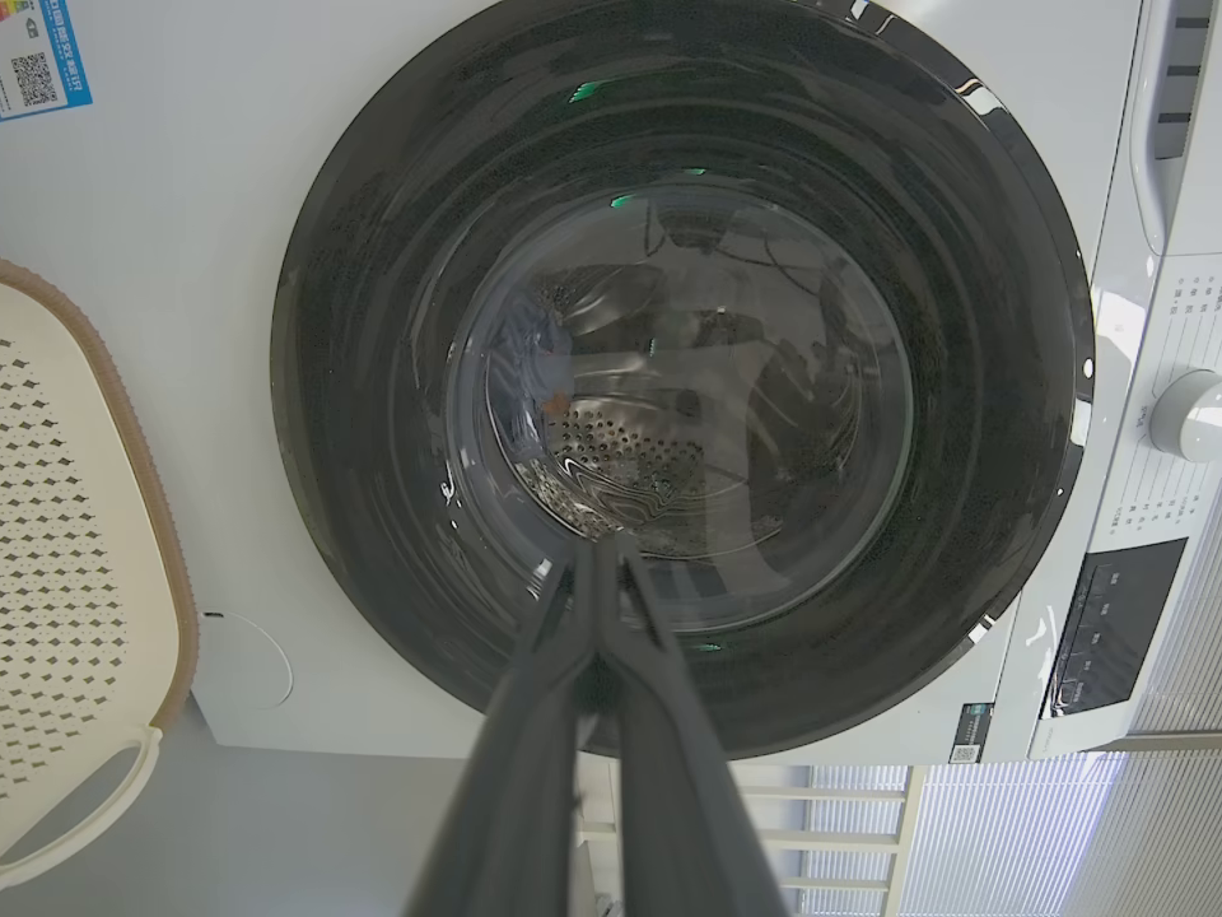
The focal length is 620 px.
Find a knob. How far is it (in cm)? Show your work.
Position in the image: (1197, 413)
Opposite edges: (1182, 457), (1216, 372)
Size in the image = sqrt((1216 - 1182)**2 + (457 - 372)**2) = 92 px
Physical size ~ 5.3 cm
Distance = focal length * physical size / size in the image = 620 * 5.3 / 92 = 35.7 cm
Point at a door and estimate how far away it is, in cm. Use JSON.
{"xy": [374, 381], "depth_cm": 35.0}
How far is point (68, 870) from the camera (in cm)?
41.8
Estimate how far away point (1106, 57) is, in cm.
28.2
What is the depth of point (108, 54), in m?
0.321
